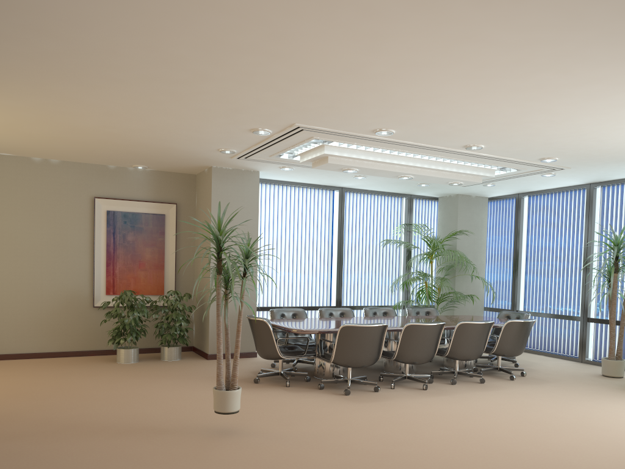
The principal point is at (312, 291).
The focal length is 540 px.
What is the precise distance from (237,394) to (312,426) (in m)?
0.83

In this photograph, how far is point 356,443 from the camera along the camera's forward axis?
15.2ft

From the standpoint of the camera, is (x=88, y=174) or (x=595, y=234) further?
(x=595, y=234)

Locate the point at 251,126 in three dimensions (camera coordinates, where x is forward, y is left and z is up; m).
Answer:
(5.95, 0.67, 1.83)

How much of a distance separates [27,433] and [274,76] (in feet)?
12.1

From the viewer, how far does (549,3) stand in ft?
10.1

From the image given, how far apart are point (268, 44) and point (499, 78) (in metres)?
1.88

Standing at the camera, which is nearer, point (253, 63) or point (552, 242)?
point (253, 63)

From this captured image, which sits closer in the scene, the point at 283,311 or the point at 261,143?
the point at 261,143

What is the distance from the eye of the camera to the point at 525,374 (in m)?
7.81

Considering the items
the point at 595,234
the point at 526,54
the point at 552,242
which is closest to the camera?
the point at 526,54

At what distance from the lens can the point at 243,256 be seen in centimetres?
470

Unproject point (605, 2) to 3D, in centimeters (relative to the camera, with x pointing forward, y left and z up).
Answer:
(306, -166, 164)

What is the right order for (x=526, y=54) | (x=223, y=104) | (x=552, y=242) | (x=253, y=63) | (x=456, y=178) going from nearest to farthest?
(x=526, y=54), (x=253, y=63), (x=223, y=104), (x=456, y=178), (x=552, y=242)

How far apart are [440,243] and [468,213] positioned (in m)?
1.55

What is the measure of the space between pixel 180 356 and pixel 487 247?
6.73 metres

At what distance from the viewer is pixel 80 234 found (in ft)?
27.7

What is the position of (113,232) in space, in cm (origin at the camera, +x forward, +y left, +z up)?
(861, 319, 94)

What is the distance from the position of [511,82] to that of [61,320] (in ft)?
23.5

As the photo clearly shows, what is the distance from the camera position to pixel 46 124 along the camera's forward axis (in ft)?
20.0

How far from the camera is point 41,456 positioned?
13.5ft

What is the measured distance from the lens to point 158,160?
8043 millimetres

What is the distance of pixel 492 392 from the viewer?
6733mm
